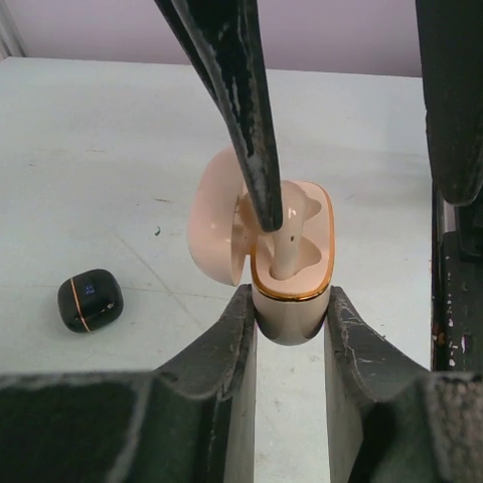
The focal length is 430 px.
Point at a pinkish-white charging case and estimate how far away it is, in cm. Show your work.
Location: (290, 252)
Edges: (190, 217), (330, 278)
Apparent span = √((330 − 190)² + (278 − 217)²) = 153 px
Physical span ≈ 3.9 cm
Distance = focal length × physical span / apparent span = 430 × 3.9 / 153 = 11.0 cm
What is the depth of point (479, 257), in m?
0.360
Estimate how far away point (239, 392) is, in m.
0.072
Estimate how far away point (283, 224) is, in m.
0.110
